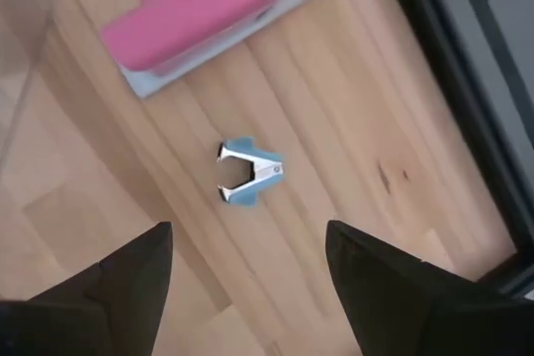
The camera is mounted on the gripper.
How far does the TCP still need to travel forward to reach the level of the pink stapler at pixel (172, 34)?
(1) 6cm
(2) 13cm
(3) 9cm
3
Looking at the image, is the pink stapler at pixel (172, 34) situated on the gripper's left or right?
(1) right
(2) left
2
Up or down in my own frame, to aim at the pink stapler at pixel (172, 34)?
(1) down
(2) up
2
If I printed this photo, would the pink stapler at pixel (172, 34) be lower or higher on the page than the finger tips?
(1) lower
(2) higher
2
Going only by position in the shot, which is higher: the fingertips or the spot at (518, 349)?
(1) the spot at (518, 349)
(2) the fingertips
2
